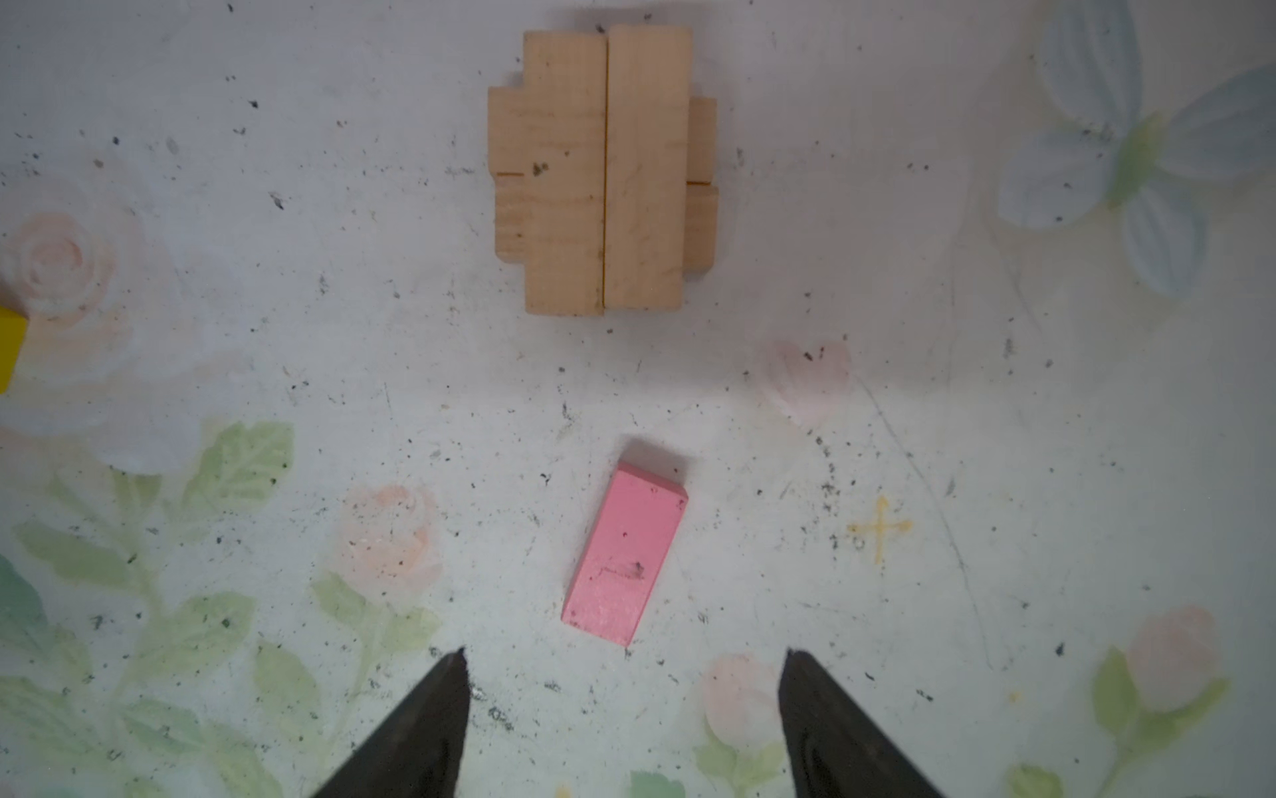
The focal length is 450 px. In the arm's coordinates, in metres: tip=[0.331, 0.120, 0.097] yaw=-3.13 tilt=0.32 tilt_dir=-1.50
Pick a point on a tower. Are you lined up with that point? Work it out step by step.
Tower: pixel (603, 170)
Going straight down, the gripper lands at: (624, 536)
Gap right in the image: about -0.006 m
Gap up in the image: about 0.113 m
Image right, in the arm's axes = (cos(yaw), sin(yaw)) = (cos(-3.13), sin(-3.13)) = (-1.000, -0.012)
Image up, in the arm's axes = (-sin(yaw), cos(yaw)) = (0.012, -1.000)
Move = gap right * image right + gap up * image up = -0.006 * (-1.000, -0.012) + 0.113 * (0.012, -1.000) = (0.007, -0.113) m
Target = tip + move = (0.331, 0.120) + (0.007, -0.113) = (0.338, 0.007) m
Length of the move = sqrt(0.007^2 + (-0.113)^2) = 0.113 m
Lined up (within 0.02 m)? 0.113 >= 0.02, so no
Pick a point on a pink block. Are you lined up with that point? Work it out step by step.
Pink block: pixel (625, 556)
Going straight down, the gripper lands at: (624, 536)
Gap right in the image: about 0.001 m
Gap up in the image: about -0.008 m
Image right, in the arm's axes = (cos(yaw), sin(yaw)) = (cos(-3.13), sin(-3.13)) = (-1.000, -0.012)
Image up, in the arm's axes = (-sin(yaw), cos(yaw)) = (0.012, -1.000)
Move = gap right * image right + gap up * image up = 0.001 * (-1.000, -0.012) + (-0.008) * (0.012, -1.000) = (-0.001, 0.008) m
Target = tip + move = (0.331, 0.120) + (-0.001, 0.008) = (0.330, 0.128) m
Length of the move = sqrt((-0.001)^2 + 0.008^2) = 0.008 m
Lined up (within 0.02 m)? 0.008 < 0.02, so yes
